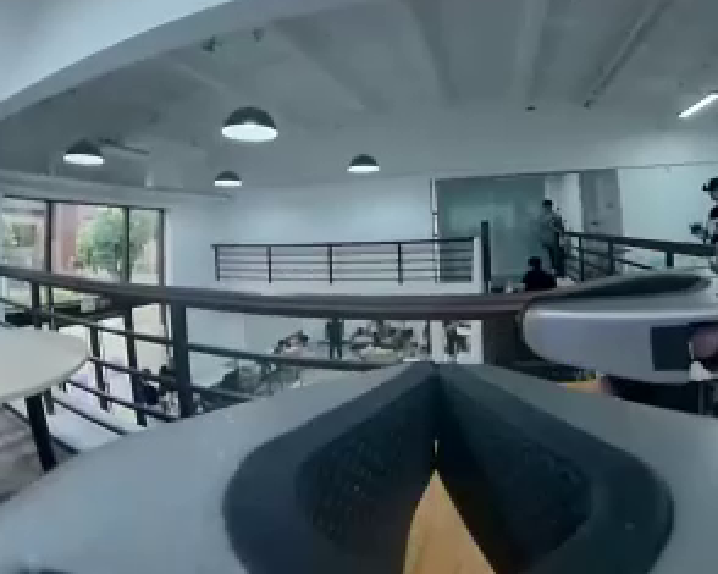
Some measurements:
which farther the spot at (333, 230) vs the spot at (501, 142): the spot at (333, 230)
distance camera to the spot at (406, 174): 6.47 metres
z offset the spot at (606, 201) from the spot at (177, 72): 1.14 metres
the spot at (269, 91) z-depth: 5.33 metres
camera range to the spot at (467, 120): 5.95 metres
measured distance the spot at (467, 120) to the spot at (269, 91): 3.50 metres
